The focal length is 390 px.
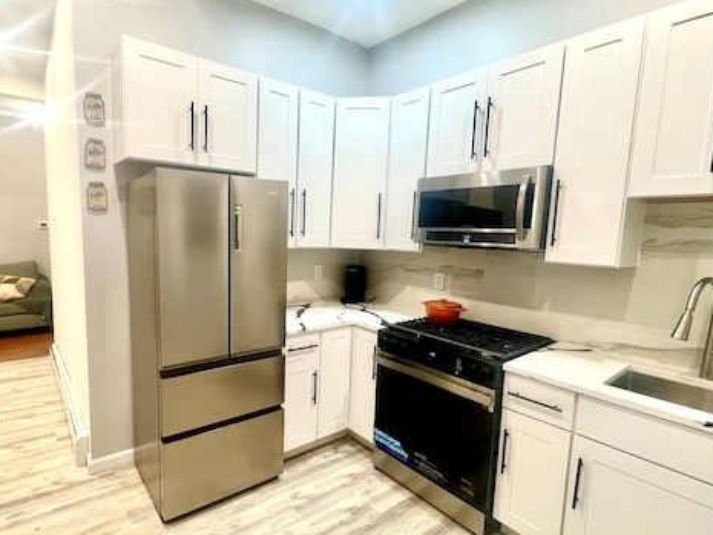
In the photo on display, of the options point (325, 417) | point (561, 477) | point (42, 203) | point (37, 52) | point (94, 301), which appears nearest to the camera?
point (561, 477)

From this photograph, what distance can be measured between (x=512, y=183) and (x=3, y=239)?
22.8ft

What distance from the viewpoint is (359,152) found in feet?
9.48

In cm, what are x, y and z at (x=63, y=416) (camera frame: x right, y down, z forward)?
(-240, 121, 288)

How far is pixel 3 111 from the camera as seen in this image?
473 cm

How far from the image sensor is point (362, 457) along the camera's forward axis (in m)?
2.67

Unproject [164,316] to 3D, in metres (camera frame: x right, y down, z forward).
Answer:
(-0.96, 0.24, 1.82)

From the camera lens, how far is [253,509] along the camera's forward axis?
2082 mm

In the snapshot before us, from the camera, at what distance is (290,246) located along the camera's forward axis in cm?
268

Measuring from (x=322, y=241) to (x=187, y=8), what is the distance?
1.76 m

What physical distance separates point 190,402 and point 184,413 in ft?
0.20

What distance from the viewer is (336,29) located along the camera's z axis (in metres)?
3.19

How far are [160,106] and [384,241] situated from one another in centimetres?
167

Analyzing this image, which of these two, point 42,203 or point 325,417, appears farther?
point 42,203

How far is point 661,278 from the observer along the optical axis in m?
2.05

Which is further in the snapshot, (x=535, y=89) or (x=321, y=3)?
(x=321, y=3)

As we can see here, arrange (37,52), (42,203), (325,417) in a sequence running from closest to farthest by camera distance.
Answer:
1. (325,417)
2. (37,52)
3. (42,203)

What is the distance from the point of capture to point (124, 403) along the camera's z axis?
2.31m

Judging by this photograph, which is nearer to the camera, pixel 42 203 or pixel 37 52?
pixel 37 52

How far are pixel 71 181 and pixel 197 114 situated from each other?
0.94m

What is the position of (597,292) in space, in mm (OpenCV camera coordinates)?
(1260, 137, 2244)

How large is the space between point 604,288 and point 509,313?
532mm

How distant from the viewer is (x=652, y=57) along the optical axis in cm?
184
